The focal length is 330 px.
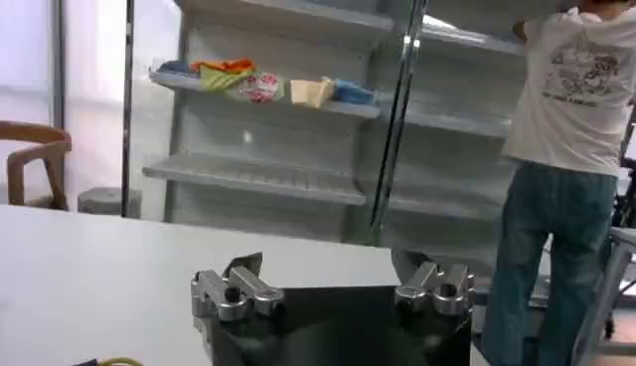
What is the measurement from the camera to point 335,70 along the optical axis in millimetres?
1618

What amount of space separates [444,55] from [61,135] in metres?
1.799

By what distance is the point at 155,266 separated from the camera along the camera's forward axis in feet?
1.566

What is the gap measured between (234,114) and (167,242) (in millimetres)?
1159

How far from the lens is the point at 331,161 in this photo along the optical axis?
1692 mm

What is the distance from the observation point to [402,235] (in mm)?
1598

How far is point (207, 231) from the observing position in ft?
2.054

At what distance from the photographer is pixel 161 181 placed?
154.3 centimetres

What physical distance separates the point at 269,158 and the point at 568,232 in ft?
4.147

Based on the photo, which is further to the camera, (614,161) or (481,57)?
(481,57)

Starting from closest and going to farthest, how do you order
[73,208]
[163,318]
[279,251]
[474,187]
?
1. [163,318]
2. [279,251]
3. [474,187]
4. [73,208]

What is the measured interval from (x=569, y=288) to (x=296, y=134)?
127.2 cm

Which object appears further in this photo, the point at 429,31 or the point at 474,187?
the point at 474,187

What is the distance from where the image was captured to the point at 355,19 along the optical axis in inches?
49.10

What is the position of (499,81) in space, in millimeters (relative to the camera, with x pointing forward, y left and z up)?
(1495, -812, 495)

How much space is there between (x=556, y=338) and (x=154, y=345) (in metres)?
1.370

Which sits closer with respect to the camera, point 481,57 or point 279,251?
point 279,251

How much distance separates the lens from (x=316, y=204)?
1699mm

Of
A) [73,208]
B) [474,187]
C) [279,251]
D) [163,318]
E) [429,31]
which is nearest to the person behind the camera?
[163,318]

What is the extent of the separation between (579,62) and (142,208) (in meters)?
1.626

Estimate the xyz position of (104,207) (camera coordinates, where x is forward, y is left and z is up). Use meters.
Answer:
(1.523, 1.014, -0.084)

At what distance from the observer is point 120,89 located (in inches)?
70.24

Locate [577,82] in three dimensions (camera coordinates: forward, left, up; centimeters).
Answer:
(96.3, -75.7, 31.7)
